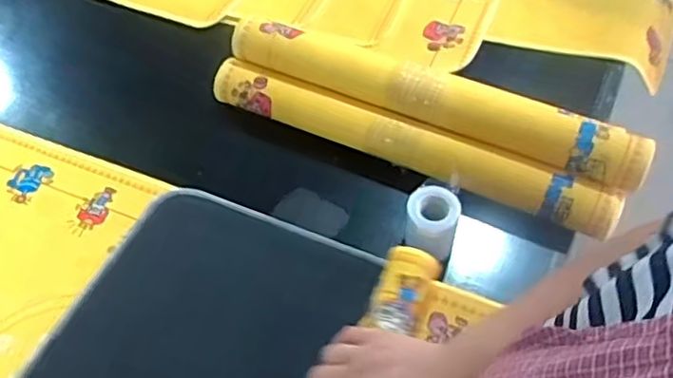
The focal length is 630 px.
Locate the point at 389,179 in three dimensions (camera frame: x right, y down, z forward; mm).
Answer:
(64, -11, 760)

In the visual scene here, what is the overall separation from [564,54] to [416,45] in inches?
8.08

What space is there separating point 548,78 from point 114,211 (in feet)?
1.97

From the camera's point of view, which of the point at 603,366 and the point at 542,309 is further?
the point at 542,309

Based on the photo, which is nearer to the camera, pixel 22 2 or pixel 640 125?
pixel 22 2

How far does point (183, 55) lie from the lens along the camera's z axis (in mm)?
931

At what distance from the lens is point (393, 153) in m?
0.75

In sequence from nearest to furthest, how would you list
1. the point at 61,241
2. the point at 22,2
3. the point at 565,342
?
the point at 565,342 < the point at 61,241 < the point at 22,2

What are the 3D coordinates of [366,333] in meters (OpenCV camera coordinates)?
(0.026, 0.127, 0.547)

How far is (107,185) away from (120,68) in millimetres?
267

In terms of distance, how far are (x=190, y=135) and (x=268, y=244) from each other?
267 millimetres

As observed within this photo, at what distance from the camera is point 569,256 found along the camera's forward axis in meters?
0.68

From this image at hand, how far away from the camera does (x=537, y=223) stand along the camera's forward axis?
697 millimetres

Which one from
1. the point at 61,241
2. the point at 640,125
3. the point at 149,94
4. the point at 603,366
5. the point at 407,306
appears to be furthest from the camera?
the point at 640,125

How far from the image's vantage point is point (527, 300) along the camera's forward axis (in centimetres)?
52.9

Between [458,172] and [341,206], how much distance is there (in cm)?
14.2

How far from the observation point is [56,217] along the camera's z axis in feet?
2.39

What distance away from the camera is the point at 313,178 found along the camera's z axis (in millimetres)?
775

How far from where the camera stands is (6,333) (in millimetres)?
641

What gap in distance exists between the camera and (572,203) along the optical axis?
66.8 cm

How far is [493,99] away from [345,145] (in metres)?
0.19

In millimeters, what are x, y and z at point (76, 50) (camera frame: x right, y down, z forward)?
(-397, -211, 955)

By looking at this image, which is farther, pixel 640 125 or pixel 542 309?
pixel 640 125
